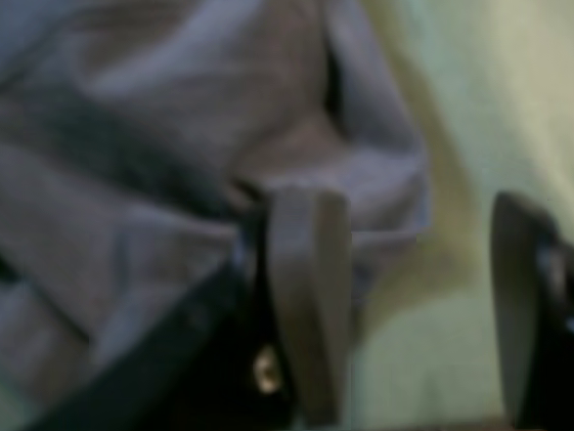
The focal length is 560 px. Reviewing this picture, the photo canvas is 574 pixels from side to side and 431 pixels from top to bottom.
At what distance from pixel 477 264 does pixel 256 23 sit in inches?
3.70

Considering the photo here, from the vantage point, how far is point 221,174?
163 mm

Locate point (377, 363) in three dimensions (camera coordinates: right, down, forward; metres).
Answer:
(0.027, 0.045, 0.166)

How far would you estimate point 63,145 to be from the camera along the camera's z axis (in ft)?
0.59

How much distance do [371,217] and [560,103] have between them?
2.67 inches

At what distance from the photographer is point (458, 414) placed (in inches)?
6.20

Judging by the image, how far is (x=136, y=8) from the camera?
0.19 meters

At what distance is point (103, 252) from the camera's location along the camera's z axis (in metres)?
0.17

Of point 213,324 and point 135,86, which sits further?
point 135,86

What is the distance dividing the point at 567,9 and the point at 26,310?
0.607 ft

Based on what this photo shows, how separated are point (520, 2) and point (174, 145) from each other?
0.11 metres

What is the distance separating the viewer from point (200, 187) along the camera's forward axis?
0.17 metres

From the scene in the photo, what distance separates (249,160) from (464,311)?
3.00 inches

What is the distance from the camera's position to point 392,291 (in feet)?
0.55

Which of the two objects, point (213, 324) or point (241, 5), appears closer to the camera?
point (213, 324)

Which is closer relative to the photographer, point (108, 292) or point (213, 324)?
point (213, 324)

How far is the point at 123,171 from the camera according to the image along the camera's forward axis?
0.578ft

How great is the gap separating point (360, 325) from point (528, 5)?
111 mm

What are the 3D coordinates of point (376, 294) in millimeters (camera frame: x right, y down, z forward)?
(27, 24, 169)

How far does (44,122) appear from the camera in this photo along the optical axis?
0.18 metres

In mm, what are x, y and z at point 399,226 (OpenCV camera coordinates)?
(34, 3, 166)
